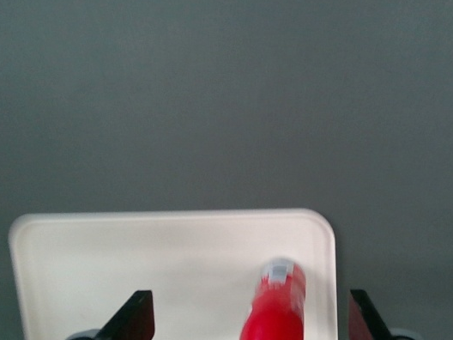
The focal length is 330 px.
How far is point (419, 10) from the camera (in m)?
0.307
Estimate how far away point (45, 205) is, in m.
0.382
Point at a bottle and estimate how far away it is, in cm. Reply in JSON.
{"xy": [273, 332], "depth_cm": 22.7}
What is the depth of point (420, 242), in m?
0.347
